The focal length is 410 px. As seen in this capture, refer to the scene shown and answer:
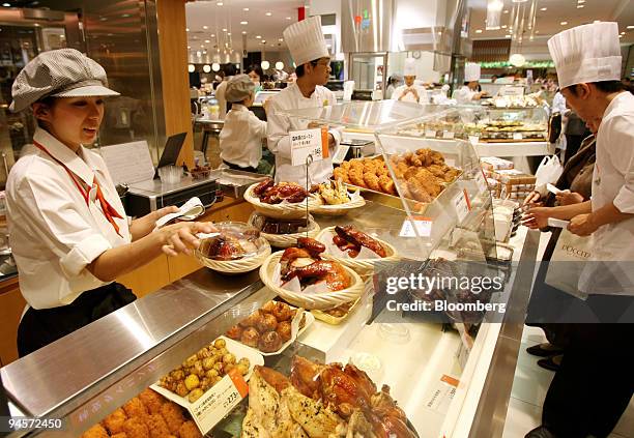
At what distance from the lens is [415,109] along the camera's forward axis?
230 cm

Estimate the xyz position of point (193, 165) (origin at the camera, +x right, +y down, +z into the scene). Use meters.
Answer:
(-1.28, -0.56, 4.22)

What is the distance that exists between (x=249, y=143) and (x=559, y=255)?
3.48 meters

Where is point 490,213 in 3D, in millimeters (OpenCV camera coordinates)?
(855, -26, 2004)

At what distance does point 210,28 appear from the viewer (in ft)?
56.7

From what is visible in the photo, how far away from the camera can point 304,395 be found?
122cm

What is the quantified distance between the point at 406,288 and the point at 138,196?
91.2 inches

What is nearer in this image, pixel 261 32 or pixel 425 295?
pixel 425 295

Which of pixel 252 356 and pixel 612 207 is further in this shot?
pixel 612 207

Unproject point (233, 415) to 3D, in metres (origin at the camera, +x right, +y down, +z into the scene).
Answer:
(-0.24, 0.57, 1.18)

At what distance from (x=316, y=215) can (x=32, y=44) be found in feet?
8.90

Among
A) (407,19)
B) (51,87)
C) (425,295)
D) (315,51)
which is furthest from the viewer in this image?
(407,19)

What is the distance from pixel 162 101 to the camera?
3744 millimetres

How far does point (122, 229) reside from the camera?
1.65m

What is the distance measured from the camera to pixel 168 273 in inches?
131

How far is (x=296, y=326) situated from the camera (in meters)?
1.42

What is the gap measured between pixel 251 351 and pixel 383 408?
0.48 m

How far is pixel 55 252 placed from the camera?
131cm

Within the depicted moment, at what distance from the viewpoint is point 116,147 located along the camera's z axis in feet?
10.8

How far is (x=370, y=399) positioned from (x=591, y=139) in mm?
2597

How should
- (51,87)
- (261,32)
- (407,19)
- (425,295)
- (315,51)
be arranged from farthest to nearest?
(261,32)
(407,19)
(315,51)
(425,295)
(51,87)

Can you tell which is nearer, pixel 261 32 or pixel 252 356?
pixel 252 356

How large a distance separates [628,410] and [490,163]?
2.27 meters
